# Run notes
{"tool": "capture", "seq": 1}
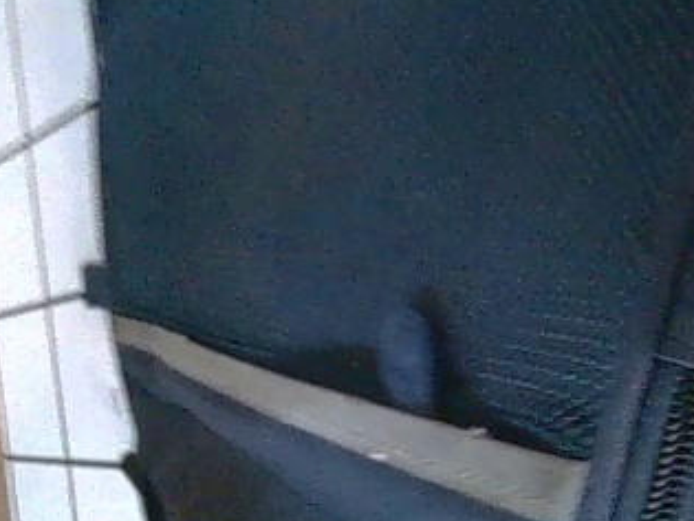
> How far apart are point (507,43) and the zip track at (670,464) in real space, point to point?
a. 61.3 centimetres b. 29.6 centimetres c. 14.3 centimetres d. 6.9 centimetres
d
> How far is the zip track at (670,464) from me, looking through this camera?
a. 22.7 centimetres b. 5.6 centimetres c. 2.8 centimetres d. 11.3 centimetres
d
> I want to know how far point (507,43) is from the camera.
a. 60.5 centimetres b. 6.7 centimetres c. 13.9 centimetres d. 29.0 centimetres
c
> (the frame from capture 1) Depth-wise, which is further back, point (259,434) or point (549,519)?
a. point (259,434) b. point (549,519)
a
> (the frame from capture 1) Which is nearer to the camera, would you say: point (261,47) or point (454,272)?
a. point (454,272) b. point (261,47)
a
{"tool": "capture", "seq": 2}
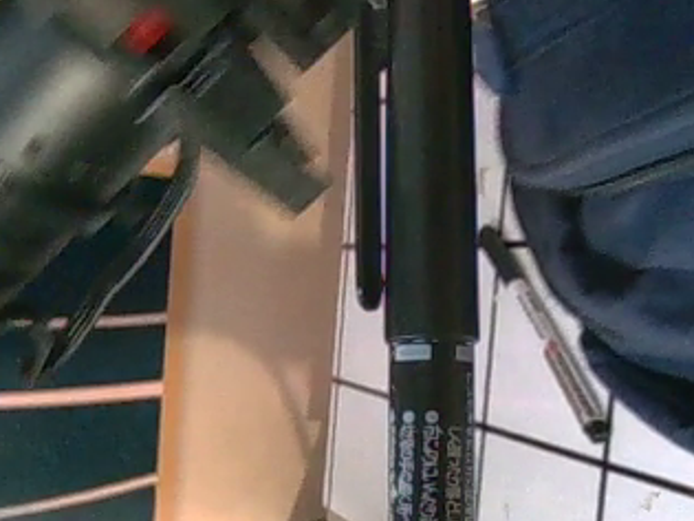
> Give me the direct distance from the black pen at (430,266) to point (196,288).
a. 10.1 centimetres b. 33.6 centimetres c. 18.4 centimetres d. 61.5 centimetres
d
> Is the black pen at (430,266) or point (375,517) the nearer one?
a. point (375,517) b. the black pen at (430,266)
b
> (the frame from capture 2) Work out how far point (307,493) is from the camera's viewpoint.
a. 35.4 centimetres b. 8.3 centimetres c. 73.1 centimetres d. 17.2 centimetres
c
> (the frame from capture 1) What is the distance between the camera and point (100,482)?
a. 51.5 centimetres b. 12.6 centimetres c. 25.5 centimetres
a
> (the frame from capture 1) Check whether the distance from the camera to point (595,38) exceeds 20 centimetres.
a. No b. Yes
a
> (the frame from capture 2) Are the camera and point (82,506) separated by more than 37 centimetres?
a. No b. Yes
b
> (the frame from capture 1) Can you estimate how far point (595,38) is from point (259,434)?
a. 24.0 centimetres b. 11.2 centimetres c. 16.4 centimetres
b
